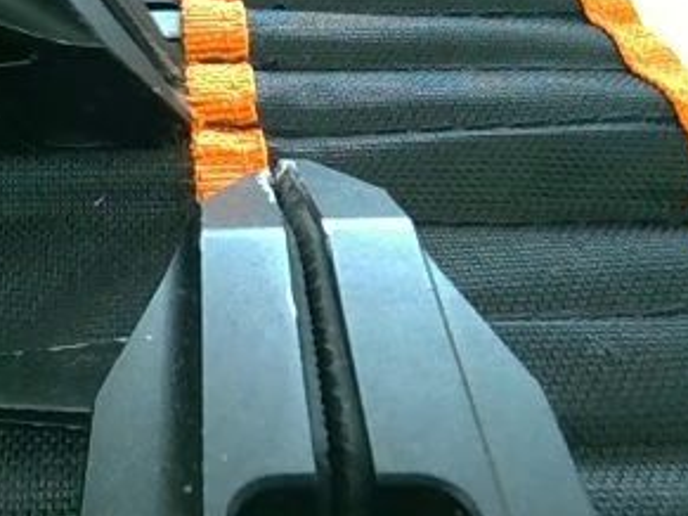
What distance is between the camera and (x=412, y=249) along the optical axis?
0.078m

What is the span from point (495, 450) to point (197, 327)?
2.3 centimetres

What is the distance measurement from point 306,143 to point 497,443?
7.4 cm

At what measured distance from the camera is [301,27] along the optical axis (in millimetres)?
148

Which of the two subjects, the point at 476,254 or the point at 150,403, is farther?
the point at 476,254

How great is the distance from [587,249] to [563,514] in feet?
0.226

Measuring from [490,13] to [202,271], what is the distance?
0.103 metres

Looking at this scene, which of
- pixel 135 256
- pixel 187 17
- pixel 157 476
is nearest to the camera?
pixel 157 476

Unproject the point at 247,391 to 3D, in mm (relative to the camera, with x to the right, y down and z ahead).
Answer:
(-7, 9, 64)

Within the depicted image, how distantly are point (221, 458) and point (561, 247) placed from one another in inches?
3.01

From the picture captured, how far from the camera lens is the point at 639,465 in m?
0.108

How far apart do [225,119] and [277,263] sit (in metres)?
0.061

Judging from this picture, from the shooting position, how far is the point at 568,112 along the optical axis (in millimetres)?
141

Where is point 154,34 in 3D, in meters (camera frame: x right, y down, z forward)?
(-0.028, -0.033, 0.133)

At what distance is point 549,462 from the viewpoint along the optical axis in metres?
0.066

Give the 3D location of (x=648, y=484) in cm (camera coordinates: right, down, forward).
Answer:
(3.1, 2.3, 10.6)

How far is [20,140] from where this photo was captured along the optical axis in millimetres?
122

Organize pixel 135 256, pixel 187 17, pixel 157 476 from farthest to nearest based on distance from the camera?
1. pixel 187 17
2. pixel 135 256
3. pixel 157 476

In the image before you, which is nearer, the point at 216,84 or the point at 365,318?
the point at 365,318

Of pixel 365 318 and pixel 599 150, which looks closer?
pixel 365 318

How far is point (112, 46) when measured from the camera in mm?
115

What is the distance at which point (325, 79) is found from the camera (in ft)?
0.462

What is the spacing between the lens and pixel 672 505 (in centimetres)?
10.5
